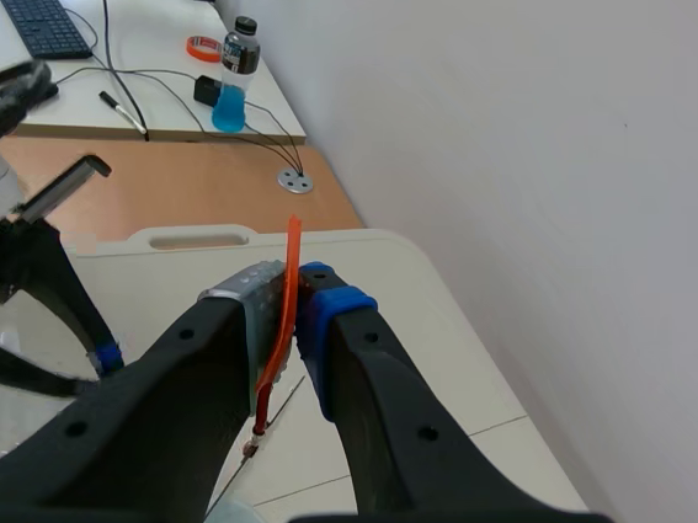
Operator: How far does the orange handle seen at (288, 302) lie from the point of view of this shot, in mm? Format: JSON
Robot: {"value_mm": 119}
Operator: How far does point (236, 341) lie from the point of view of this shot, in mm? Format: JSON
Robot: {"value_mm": 98}
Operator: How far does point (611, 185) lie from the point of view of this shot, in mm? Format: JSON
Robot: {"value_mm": 545}
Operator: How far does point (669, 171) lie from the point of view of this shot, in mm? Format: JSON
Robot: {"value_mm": 495}
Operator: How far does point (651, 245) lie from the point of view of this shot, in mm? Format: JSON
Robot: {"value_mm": 515}
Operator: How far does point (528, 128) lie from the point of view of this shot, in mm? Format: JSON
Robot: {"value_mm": 628}
